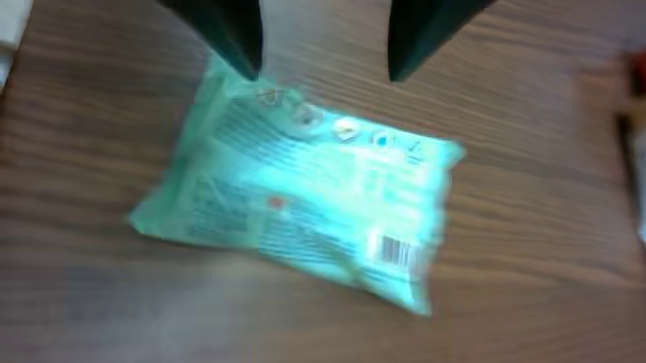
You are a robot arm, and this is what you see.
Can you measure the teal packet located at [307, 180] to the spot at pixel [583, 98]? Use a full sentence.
The Euclidean distance from the teal packet located at [307, 180] to the spot at pixel [583, 98] measures 25.1 centimeters.

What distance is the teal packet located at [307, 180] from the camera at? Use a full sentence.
Along the camera's viewing axis, the teal packet located at [307, 180] is 15.5 centimeters out.

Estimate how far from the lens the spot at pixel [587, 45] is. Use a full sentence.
In camera coordinates, the spot at pixel [587, 45] has a depth of 27.9 centimeters.

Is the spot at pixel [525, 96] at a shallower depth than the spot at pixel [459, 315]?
no

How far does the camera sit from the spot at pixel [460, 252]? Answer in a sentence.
The camera's distance to the spot at pixel [460, 252] comes out to 18.6 centimeters.

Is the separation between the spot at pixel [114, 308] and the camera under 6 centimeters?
no

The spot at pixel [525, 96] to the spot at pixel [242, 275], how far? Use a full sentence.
A straight line from the spot at pixel [525, 96] to the spot at pixel [242, 275] would be 22.7 centimeters long.

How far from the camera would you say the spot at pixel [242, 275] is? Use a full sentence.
The photo places the spot at pixel [242, 275] at a depth of 14.0 centimeters.

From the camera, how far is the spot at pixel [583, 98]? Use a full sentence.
The range from the camera to the spot at pixel [583, 98] is 26.1 centimeters.

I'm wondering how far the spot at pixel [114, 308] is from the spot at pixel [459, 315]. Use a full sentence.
The vector from the spot at pixel [459, 315] to the spot at pixel [114, 308] has a length of 16.4 centimeters.

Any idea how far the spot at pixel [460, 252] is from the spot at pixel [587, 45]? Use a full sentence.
The spot at pixel [587, 45] lies at a distance from the spot at pixel [460, 252] of about 23.6 centimeters.

